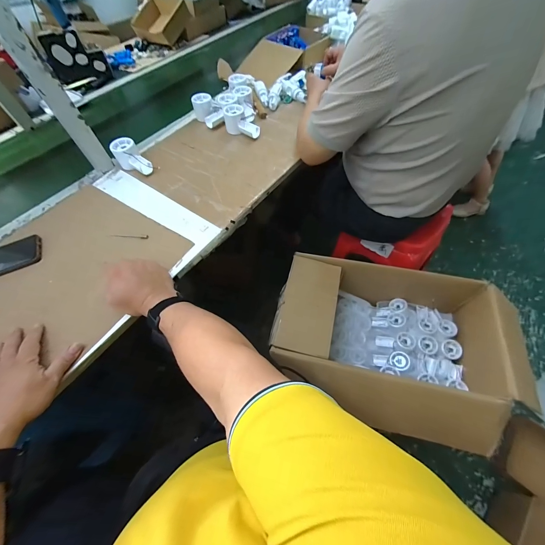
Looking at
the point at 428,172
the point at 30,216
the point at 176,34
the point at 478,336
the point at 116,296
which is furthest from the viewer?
the point at 176,34

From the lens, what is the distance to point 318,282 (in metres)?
0.784

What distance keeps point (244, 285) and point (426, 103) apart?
1024 millimetres

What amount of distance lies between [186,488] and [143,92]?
140.9cm

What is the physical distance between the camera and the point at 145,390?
2.536 feet

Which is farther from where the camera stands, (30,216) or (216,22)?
(216,22)

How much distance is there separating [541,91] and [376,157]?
1.104 m

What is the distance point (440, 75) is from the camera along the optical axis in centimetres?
41.1

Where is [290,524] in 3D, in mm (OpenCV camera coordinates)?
(11, 163, 164)

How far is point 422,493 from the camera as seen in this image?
17.2 centimetres

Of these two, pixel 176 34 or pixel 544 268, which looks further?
pixel 544 268

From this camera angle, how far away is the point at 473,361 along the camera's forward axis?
733 millimetres

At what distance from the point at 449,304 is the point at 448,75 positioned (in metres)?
0.677

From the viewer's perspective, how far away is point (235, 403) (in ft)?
0.831

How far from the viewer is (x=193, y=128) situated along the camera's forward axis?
0.796 metres

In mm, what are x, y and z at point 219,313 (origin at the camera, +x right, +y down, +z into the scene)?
(-263, 202, 1248)

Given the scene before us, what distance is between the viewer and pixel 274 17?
5.000 feet

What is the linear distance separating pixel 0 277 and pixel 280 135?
2.450 ft

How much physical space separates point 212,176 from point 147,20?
1.172 meters

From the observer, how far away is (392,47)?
395mm

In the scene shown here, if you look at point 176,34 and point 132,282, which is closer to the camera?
point 132,282

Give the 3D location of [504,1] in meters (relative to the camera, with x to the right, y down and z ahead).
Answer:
(0.320, -0.374, 0.350)

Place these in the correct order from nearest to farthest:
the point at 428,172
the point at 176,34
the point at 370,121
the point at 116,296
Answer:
1. the point at 116,296
2. the point at 370,121
3. the point at 428,172
4. the point at 176,34
